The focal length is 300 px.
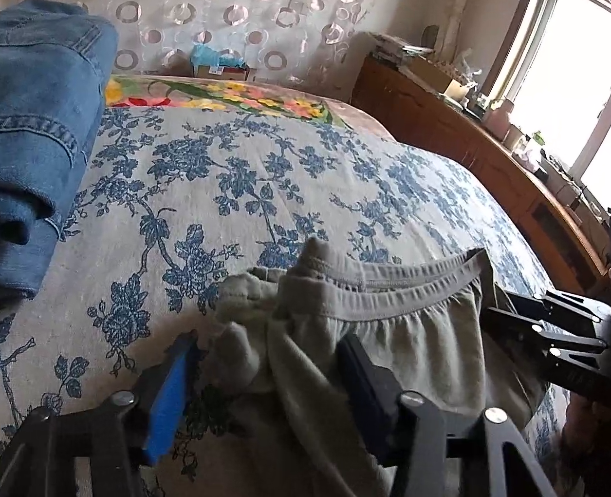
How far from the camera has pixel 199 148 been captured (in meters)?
0.239

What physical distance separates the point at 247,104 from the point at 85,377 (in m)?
1.118

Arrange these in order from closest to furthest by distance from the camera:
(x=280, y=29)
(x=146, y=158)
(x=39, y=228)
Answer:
(x=39, y=228), (x=146, y=158), (x=280, y=29)

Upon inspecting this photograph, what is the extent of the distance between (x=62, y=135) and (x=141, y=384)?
0.111m

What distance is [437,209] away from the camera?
31.8cm

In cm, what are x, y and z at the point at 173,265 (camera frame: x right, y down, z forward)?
(-7.2, 0.9, 15.4)

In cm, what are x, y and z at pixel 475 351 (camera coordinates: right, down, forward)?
(11.0, 6.1, 16.1)

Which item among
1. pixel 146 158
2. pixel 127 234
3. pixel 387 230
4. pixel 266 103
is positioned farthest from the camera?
pixel 266 103

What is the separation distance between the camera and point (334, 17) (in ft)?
5.310

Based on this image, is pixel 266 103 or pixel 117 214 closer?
pixel 117 214

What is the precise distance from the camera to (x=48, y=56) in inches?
3.69

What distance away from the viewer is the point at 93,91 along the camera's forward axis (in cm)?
12.6

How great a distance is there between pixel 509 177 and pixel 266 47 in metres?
1.630

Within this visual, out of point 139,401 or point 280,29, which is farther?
point 280,29

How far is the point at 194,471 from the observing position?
0.296ft

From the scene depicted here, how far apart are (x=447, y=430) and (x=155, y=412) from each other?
8.1 centimetres

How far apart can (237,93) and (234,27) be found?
902mm

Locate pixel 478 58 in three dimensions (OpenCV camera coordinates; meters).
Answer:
(1.244, -1.322, 1.529)

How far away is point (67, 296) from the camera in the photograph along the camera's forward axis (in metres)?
0.116

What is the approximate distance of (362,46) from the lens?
1.863 m

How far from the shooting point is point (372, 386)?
0.085m

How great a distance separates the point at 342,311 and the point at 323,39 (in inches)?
85.70

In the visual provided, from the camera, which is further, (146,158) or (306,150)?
(306,150)
